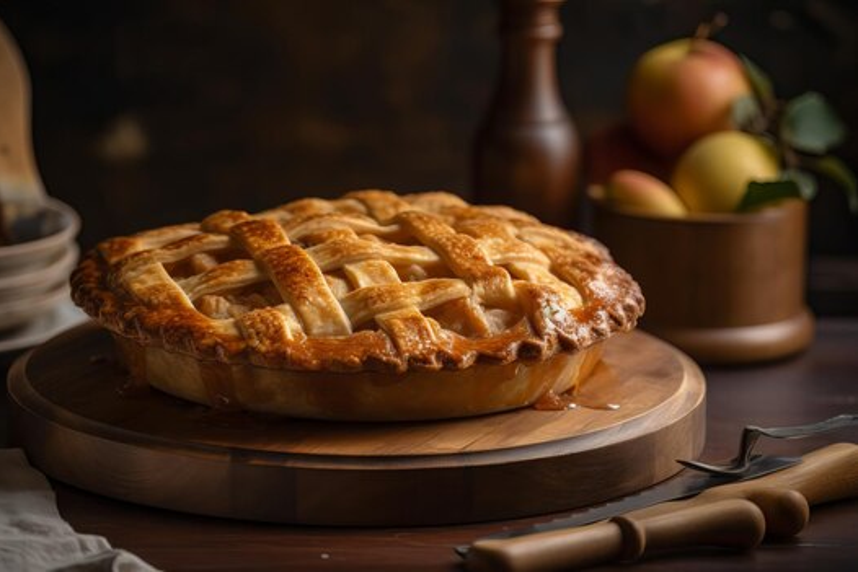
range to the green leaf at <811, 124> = 4.1 ft
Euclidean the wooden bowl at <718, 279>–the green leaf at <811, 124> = 0.4 ft
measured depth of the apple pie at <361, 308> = 3.3 ft
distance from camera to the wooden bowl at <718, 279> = 4.0 ft
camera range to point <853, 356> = 4.2 ft
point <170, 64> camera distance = 4.8 ft
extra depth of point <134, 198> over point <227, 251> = 1.4 ft
